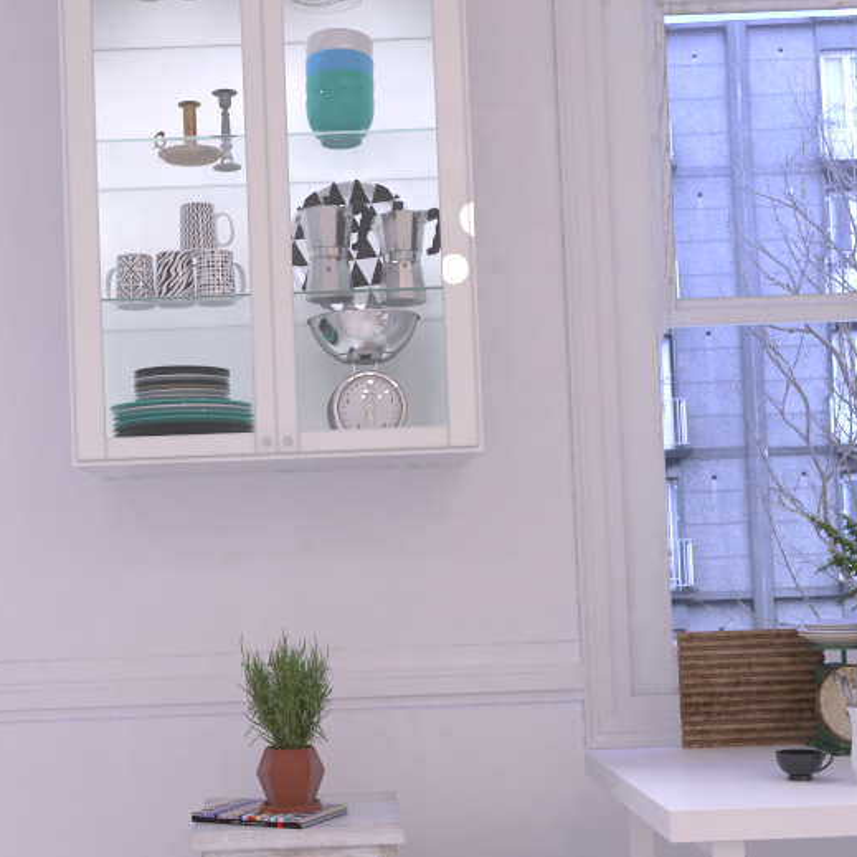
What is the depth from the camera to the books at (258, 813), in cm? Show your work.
Opposite edges: (198, 810), (339, 816)
Real size parallel to the image plane ≈ 27.5 cm
Apparent size = √((339 − 198)² + (816 − 810)²) = 141 px
Focal length ≈ 1460 px
Distance from the camera = focal length × real size ÷ apparent size = 1460 × 27.5 ÷ 141 = 284.8 cm
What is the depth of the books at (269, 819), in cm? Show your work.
Opposite edges: (191, 815), (344, 815)
Real size parallel to the image plane ≈ 29.7 cm
Apparent size = 344 − 191 = 153 px
Distance from the camera = focal length × real size ÷ apparent size = 1460 × 29.7 ÷ 153 = 283.4 cm
